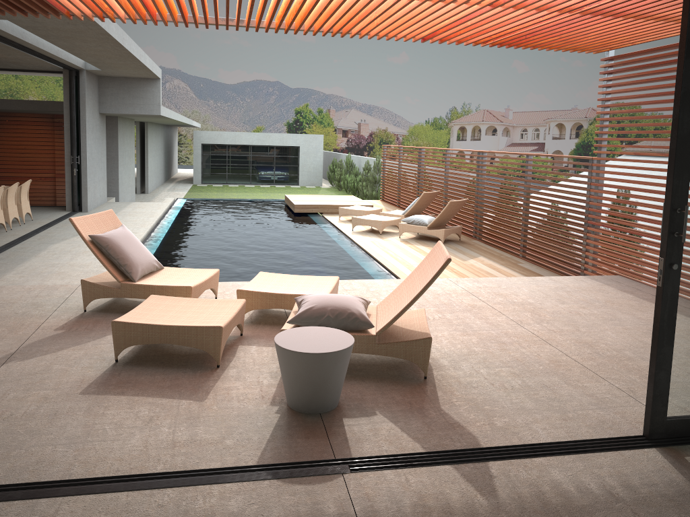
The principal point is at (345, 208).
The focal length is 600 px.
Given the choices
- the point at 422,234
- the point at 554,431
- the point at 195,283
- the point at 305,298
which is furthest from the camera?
the point at 422,234

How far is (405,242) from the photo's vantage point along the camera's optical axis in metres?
11.1

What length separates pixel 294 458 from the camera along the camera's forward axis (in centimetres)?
294

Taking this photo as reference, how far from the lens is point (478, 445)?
3.11 meters

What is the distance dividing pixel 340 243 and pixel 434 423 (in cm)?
753

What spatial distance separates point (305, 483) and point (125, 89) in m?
14.1

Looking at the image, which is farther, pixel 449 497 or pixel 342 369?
pixel 342 369

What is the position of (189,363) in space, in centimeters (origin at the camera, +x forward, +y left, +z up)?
(412, 108, -107)

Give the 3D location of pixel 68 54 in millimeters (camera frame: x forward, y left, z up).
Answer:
(12042, 5594, 3125)

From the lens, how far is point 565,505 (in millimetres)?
2585

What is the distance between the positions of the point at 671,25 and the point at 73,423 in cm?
609

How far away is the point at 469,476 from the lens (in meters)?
2.79

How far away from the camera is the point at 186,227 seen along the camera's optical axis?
12.1 meters

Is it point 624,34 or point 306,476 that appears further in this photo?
point 624,34

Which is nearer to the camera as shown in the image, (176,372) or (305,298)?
(176,372)

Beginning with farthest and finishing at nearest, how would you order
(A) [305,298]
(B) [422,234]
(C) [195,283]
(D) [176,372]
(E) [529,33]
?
(B) [422,234], (E) [529,33], (C) [195,283], (A) [305,298], (D) [176,372]

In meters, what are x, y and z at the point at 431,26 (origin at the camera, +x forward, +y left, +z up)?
(6.26, -0.91, 1.91)

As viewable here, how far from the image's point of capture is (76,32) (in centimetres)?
849

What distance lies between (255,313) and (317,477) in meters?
2.69

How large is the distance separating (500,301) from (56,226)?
9236 mm

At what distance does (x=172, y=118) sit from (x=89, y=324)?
14819mm

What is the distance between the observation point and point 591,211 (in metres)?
8.08

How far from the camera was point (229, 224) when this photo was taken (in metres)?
12.7
